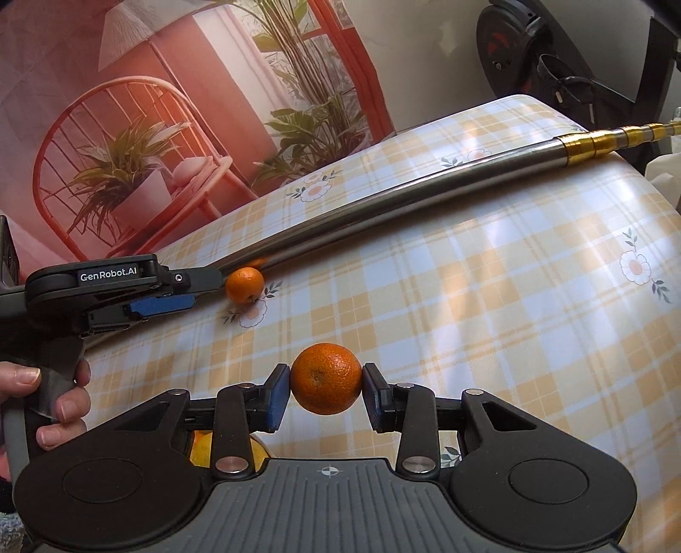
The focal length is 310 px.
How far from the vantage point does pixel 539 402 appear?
146mm

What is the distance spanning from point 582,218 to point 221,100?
69.4cm

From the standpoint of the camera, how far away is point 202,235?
422 mm

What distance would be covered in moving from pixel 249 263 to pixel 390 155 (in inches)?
8.00

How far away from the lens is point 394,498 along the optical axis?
0.047 m

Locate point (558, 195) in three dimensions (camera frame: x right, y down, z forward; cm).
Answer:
(19.9, -8.8, 20.7)

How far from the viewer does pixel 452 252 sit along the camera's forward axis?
22.9 cm

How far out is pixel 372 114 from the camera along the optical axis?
0.809 m

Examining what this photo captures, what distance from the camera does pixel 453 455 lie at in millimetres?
152

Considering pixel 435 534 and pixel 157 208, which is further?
pixel 157 208

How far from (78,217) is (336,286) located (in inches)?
23.94

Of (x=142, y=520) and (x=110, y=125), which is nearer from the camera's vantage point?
(x=142, y=520)

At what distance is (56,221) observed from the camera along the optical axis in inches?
18.77

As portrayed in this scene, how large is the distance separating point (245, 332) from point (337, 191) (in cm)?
18.1

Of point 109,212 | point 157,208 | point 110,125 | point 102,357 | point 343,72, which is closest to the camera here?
point 102,357

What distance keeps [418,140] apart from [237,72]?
0.492 meters

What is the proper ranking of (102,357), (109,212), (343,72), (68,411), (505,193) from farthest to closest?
(343,72) > (109,212) > (102,357) > (505,193) > (68,411)

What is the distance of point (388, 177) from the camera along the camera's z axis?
312 millimetres

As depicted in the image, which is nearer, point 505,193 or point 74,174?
point 505,193

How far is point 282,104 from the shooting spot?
0.663 metres

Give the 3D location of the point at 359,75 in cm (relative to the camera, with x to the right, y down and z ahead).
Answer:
(9.4, -60.7, 70.8)

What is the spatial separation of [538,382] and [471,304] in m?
0.071

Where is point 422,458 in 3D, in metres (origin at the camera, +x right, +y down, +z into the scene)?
(0.021, 0.034, 0.059)
